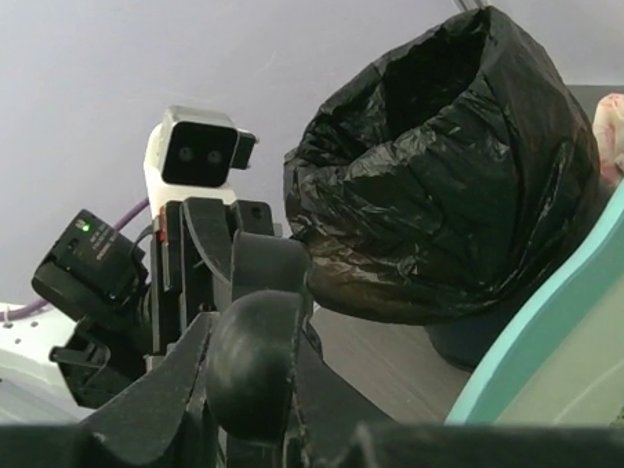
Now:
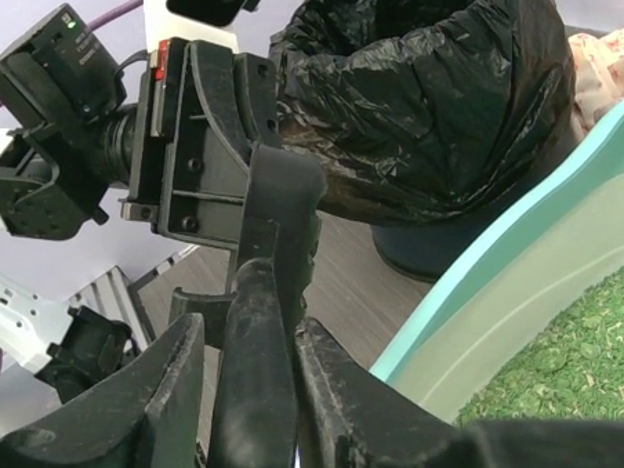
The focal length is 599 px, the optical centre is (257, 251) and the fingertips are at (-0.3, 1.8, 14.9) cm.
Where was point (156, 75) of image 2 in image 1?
[160, 237]
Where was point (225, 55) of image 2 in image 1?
[216, 206]
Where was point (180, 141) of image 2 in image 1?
[188, 290]
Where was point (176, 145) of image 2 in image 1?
[185, 294]
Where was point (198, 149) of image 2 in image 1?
[208, 296]
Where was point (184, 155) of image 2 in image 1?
[194, 301]
